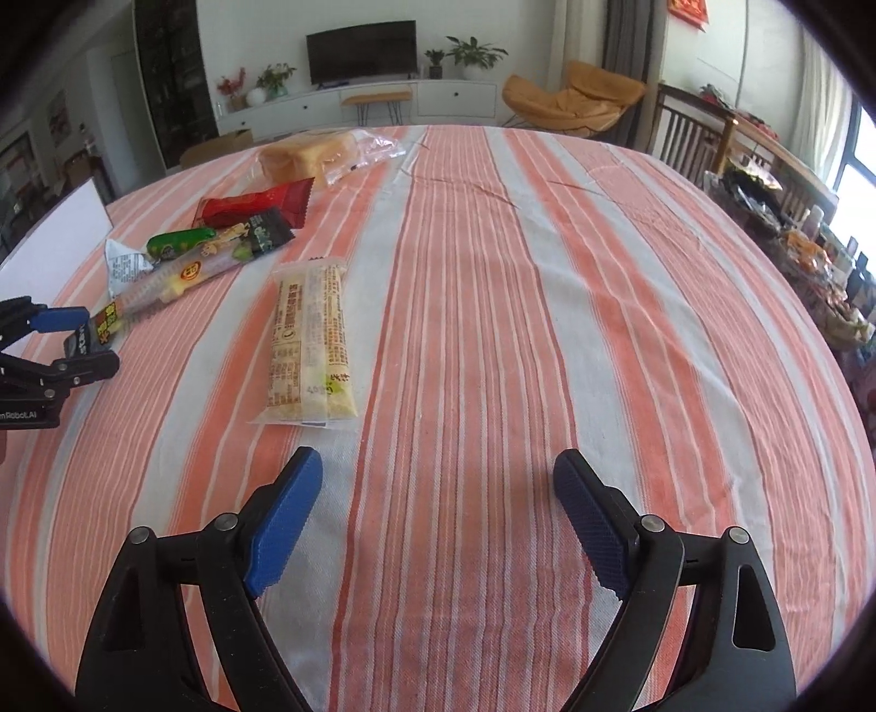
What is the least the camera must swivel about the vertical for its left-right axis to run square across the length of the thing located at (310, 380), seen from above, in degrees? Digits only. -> 10
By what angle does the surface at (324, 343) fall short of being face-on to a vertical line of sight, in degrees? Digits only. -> 8
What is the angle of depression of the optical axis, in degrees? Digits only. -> 52
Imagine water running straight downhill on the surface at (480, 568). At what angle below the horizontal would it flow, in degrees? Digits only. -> 0
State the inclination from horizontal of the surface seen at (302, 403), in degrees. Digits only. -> 18
